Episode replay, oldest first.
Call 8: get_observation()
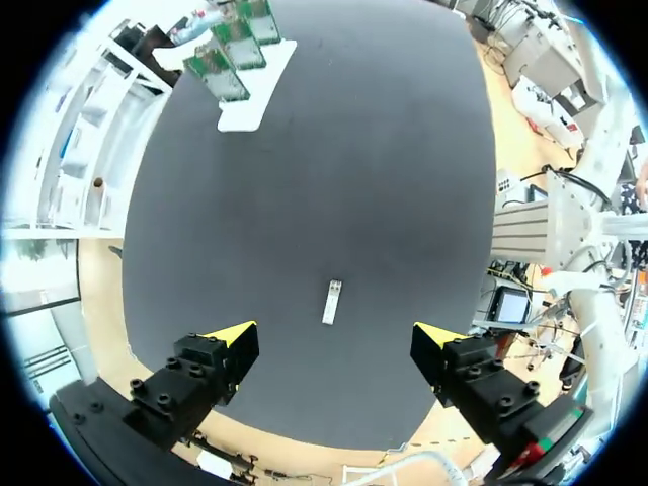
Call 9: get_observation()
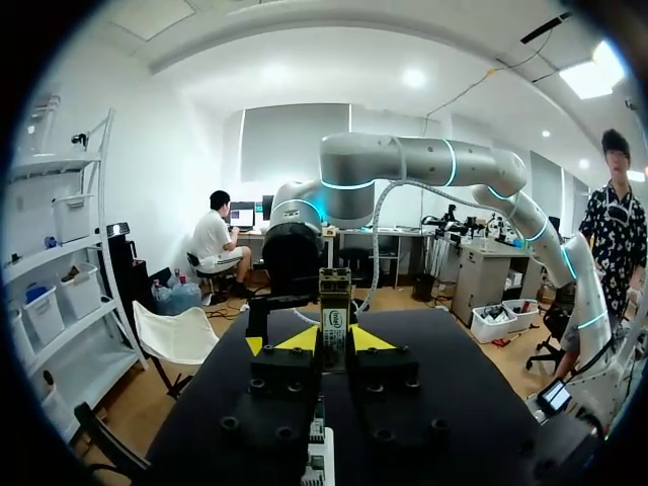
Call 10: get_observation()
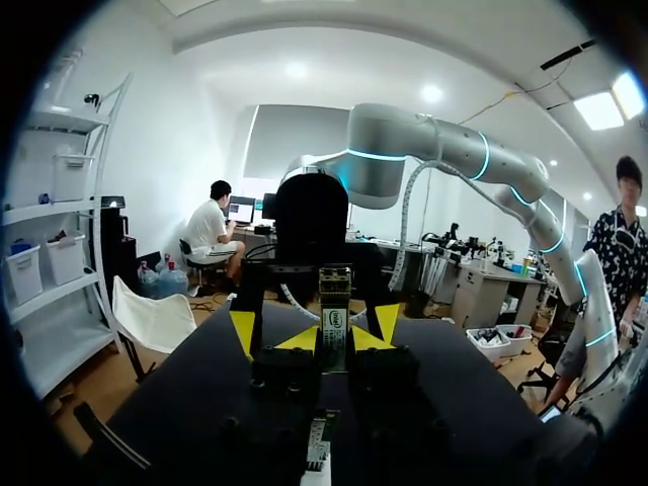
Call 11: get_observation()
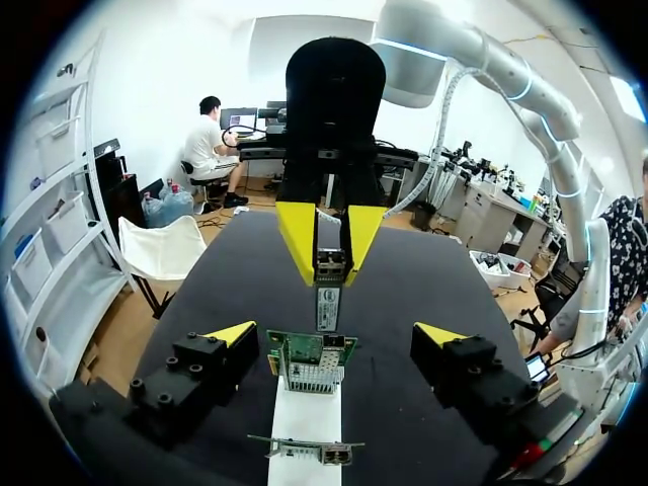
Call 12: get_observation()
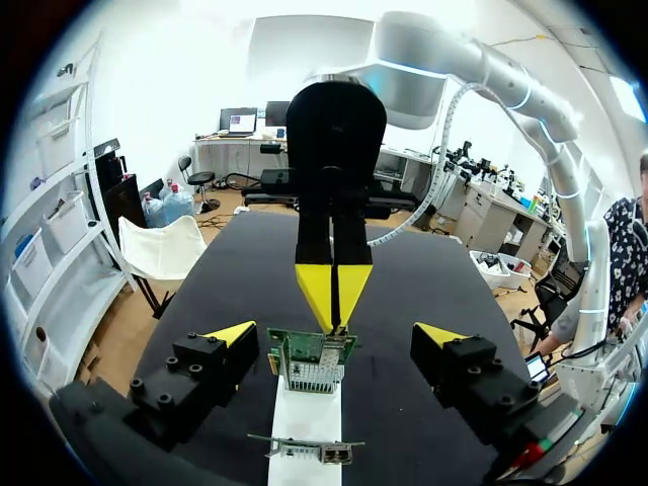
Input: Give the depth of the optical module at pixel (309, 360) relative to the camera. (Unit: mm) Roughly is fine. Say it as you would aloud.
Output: one hundred sixty millimetres
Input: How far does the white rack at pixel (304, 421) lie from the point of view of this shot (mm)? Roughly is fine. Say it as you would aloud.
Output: one hundred eighty-six millimetres
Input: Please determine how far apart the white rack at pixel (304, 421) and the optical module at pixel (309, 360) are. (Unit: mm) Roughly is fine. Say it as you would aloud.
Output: one hundred fourteen millimetres
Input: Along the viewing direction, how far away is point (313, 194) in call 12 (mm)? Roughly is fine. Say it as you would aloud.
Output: one hundred sixty-one millimetres
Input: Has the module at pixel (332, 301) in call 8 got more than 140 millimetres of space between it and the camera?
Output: yes
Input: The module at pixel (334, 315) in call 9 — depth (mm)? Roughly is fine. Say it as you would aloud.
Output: one hundred one millimetres
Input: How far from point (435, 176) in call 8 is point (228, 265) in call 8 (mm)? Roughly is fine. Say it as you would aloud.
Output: three hundred twenty-one millimetres
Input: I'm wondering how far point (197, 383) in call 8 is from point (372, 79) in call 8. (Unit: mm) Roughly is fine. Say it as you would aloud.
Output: four hundred five millimetres
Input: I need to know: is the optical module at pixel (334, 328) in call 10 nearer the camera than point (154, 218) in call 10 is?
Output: yes
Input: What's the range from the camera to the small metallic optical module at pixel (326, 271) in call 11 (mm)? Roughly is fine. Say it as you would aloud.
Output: one hundred twenty-eight millimetres
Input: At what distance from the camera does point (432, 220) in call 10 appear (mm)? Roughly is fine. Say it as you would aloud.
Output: two thousand seven hundred sixty-six millimetres
